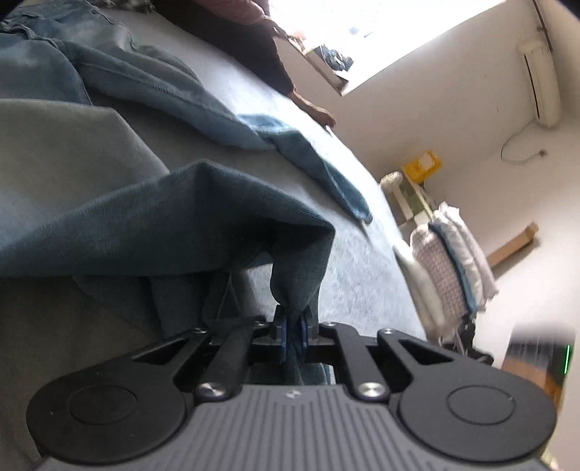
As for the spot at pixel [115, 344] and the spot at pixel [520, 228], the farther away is the spot at pixel [520, 228].
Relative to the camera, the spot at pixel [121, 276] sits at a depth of 14 cm.
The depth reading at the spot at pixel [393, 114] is 142 cm.
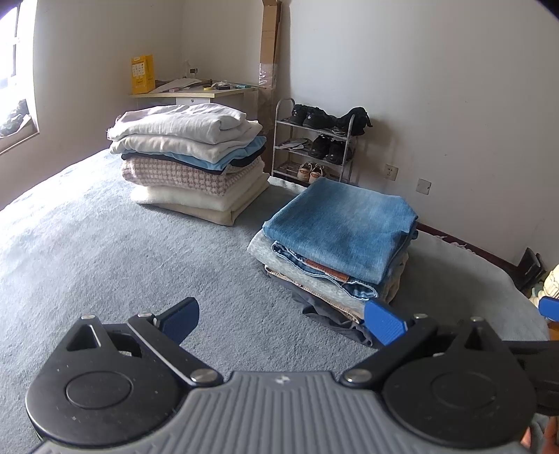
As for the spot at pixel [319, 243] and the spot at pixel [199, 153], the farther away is the spot at pixel [199, 153].
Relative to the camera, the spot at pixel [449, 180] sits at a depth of 124 cm.
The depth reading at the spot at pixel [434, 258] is 45 cm.
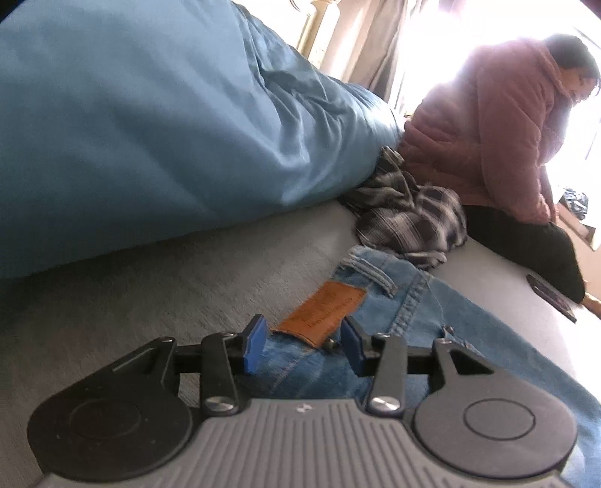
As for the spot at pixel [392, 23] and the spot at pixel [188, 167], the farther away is the spot at pixel [392, 23].
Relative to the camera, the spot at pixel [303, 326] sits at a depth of 17 cm.
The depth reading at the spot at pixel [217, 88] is 14 cm.
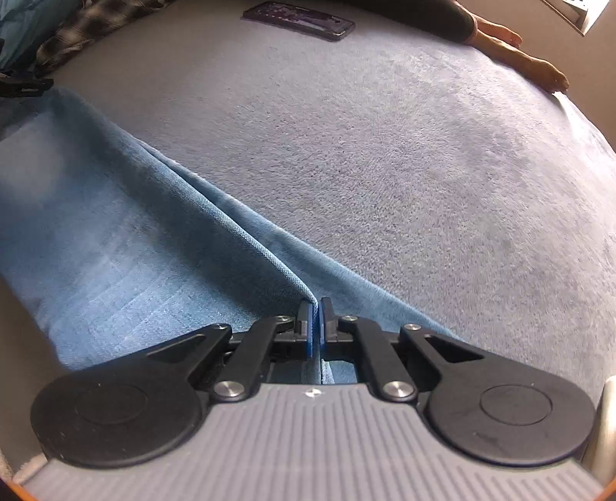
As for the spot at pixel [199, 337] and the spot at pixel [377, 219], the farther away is the spot at pixel [377, 219].
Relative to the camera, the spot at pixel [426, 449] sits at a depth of 4 cm.
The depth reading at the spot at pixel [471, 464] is 4 cm.
